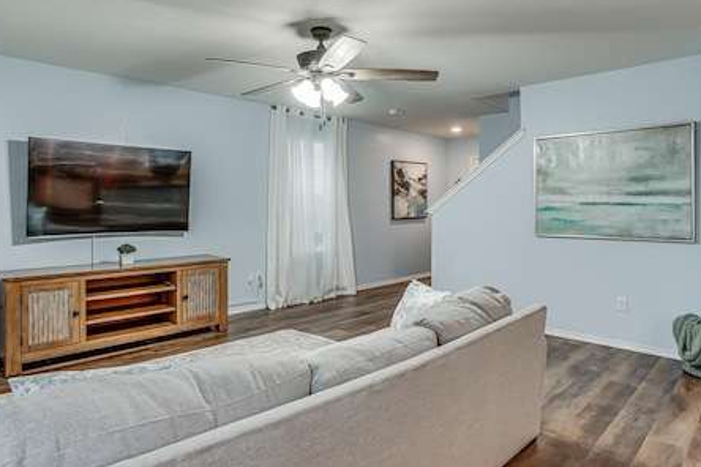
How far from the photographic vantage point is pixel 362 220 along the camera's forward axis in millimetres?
6673

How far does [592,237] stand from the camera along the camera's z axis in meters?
4.27

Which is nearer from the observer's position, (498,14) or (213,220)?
(498,14)

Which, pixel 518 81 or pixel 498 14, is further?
pixel 518 81

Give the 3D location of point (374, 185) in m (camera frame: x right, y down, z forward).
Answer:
(0.34, -0.70, 6.82)

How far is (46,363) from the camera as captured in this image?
3.53 meters

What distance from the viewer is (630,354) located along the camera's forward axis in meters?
3.99

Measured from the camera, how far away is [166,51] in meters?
3.44

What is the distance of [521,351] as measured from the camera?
2301mm

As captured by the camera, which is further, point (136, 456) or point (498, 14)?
point (498, 14)

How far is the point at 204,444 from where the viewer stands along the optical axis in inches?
42.6

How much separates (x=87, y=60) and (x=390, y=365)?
3.50 metres

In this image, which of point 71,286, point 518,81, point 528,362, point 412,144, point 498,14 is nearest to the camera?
point 528,362

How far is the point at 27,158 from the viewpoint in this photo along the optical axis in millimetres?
3655

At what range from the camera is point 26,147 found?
12.1ft

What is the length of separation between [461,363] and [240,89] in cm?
367

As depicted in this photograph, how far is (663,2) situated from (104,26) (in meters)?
3.33

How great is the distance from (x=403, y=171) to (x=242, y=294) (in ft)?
10.5

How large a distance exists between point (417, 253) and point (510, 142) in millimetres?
3166

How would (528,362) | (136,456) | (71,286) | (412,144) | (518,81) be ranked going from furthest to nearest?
(412,144), (518,81), (71,286), (528,362), (136,456)

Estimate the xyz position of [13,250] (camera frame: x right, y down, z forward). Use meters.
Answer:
(-2.66, 0.13, 3.69)

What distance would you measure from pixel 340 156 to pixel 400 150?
138cm

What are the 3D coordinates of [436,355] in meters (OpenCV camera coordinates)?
(0.30, 0.43, 1.75)
